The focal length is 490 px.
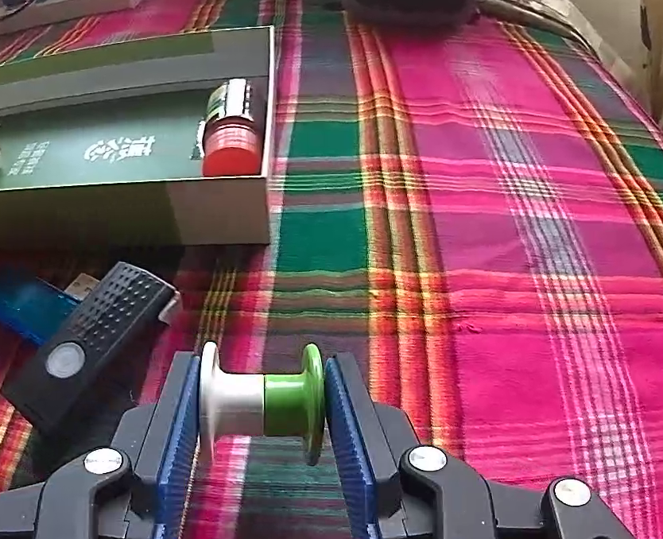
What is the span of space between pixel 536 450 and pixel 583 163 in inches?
6.95

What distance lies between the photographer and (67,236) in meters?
0.191

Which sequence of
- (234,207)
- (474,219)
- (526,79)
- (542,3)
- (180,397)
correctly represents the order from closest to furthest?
(180,397) < (234,207) < (474,219) < (526,79) < (542,3)

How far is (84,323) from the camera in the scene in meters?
0.146

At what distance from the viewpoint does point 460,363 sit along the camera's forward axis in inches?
6.56

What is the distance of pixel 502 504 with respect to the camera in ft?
0.249

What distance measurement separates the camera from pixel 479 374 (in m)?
0.164

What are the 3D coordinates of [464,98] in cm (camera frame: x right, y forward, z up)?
(8.8, 29.2, 10.7)

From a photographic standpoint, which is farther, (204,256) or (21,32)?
(21,32)

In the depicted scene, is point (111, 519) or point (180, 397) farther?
point (180, 397)

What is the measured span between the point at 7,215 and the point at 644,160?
1.156ft

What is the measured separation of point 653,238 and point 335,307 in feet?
0.557

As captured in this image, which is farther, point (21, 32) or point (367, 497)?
point (21, 32)

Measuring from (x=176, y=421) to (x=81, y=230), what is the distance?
0.133m

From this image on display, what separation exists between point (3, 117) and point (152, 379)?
251mm

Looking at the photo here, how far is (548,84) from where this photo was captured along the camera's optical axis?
1.044ft

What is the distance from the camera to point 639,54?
0.420 m

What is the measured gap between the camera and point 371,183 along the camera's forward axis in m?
0.229

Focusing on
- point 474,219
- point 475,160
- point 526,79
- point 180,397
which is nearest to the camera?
point 180,397

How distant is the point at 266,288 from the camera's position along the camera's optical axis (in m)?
0.187

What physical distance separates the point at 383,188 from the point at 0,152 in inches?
9.13

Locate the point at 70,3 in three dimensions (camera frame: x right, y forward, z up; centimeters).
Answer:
(-27.1, 41.3, 28.6)

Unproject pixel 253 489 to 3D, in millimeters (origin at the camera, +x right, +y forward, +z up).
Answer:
(-21, 136, -66)
